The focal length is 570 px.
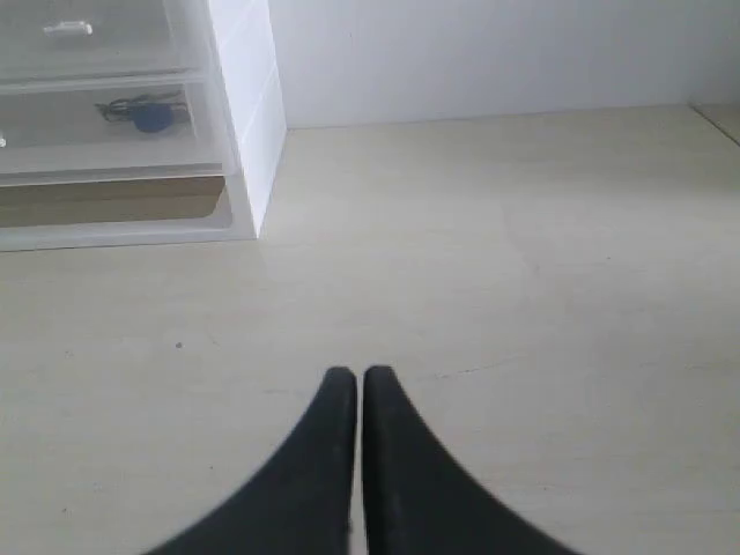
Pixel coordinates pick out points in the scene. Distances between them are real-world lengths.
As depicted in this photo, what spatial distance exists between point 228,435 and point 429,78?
459 mm

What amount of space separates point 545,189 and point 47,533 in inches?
17.60

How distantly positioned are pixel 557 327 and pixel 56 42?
38.2 centimetres

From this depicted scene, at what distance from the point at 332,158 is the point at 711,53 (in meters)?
0.426

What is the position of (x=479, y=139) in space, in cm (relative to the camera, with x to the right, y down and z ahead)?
(12.1, -12.5, 62.4)

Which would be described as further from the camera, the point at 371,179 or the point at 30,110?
the point at 371,179

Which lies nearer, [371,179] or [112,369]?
[112,369]

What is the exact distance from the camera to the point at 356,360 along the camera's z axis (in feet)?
1.177

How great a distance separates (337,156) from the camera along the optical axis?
2.004ft

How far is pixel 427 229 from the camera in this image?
0.481m

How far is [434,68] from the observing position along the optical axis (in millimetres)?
631

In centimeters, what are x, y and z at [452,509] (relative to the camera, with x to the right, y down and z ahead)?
(1.0, 3.1, 6.9)

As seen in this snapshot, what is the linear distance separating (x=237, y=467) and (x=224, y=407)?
44 mm

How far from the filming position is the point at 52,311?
1.380ft

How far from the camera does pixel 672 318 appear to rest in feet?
1.221

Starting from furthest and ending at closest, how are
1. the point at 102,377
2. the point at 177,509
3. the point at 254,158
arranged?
1. the point at 254,158
2. the point at 102,377
3. the point at 177,509

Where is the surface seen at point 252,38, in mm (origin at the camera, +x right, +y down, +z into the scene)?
(-101, -188, 502)

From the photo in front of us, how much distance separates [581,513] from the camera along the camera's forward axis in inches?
10.53

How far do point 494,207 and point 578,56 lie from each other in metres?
0.240

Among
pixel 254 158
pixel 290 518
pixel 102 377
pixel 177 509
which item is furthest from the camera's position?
pixel 254 158

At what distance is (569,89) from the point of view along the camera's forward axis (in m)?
0.647

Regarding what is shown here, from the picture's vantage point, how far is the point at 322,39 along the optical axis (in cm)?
61.1

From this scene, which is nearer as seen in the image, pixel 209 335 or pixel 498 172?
pixel 209 335
